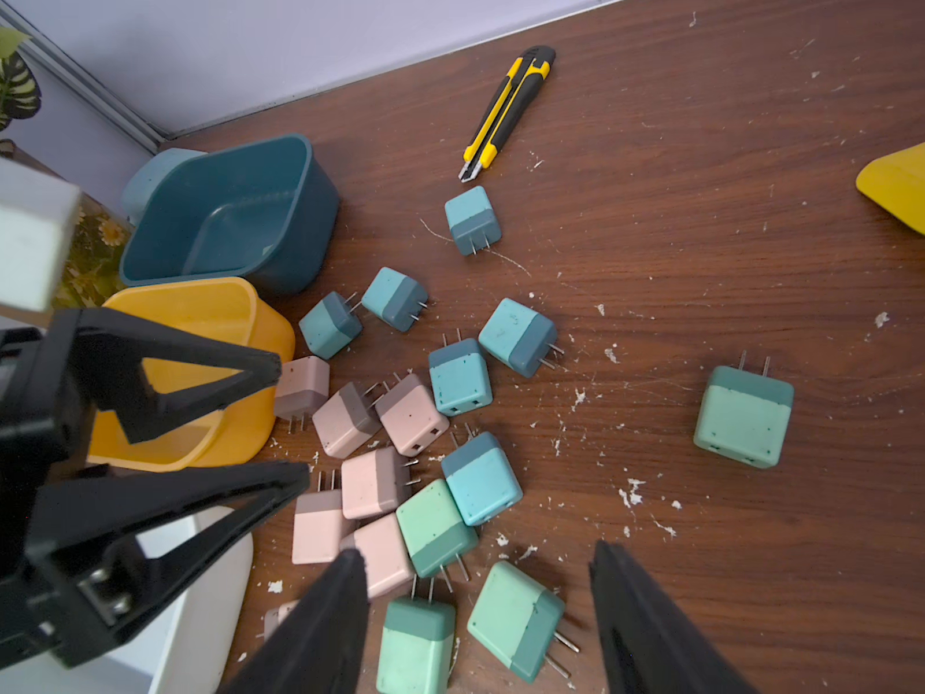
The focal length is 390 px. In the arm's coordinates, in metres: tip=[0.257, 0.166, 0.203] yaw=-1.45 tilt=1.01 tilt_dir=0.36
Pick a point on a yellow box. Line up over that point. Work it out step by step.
Yellow box: at (254, 414)
Where the gripper would land: (570, 576)
Error right in the image ≈ -0.256 m
Error up in the image ≈ 0.114 m
Image right, in the arm's axes = (cos(yaw), sin(yaw)) = (cos(-1.45), sin(-1.45)) = (0.121, -0.993)
Image up, in the arm's axes = (-sin(yaw), cos(yaw)) = (0.993, 0.121)
Move = error right × image right + error up × image up = -0.256 × (0.121, -0.993) + 0.114 × (0.993, 0.121) = (0.082, 0.268) m
New position = tip + move = (0.257, 0.166) + (0.082, 0.268) = (0.339, 0.434) m
Distance to move = √(0.082² + 0.268²) = 0.280 m
Already lined up (within 0.02 m)? 0.280 ≥ 0.02, so no
